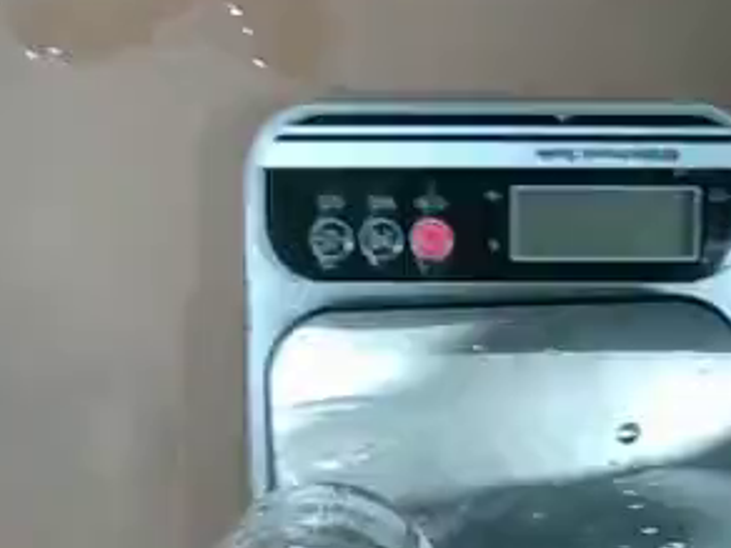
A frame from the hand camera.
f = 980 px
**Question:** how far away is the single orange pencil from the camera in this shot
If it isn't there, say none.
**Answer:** none

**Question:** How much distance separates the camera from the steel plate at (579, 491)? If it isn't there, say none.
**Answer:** 27.0 centimetres

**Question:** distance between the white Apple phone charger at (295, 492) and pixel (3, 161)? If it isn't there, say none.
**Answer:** none

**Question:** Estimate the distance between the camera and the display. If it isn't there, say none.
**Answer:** 28.3 centimetres

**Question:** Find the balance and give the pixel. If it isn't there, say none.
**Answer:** (504, 441)

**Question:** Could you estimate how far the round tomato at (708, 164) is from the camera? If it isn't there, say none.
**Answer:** none

